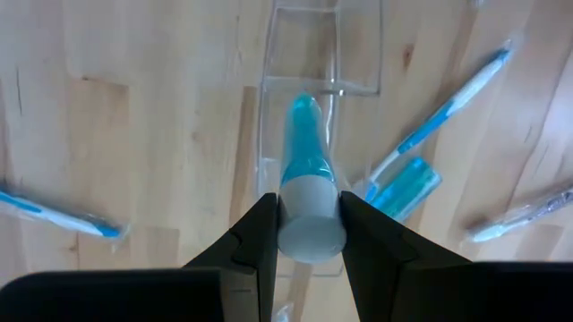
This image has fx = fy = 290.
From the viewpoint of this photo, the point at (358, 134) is ten inches away.
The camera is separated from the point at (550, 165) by eleven inches.
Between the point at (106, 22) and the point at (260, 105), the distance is five inches.
